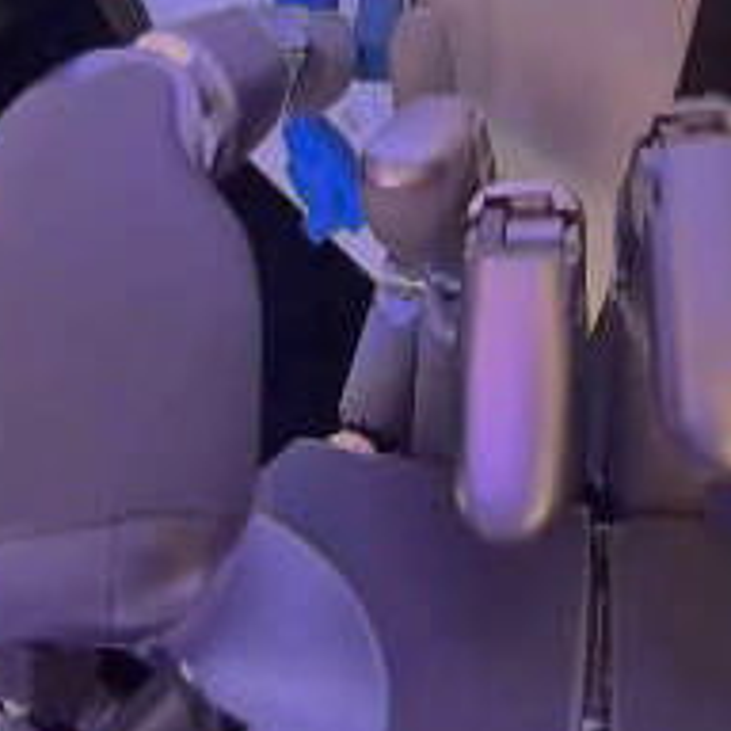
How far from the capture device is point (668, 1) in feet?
0.28

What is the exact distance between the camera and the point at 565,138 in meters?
0.13

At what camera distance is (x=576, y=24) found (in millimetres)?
105

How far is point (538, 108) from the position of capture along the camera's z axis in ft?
0.43
